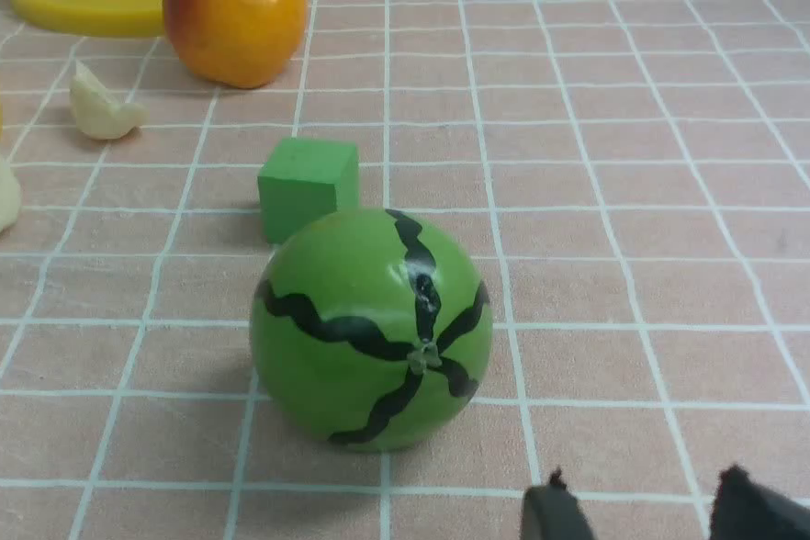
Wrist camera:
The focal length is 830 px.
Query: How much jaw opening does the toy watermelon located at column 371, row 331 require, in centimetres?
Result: Probably around 7 cm.
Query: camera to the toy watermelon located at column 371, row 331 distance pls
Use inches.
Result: It's about 9 in away.
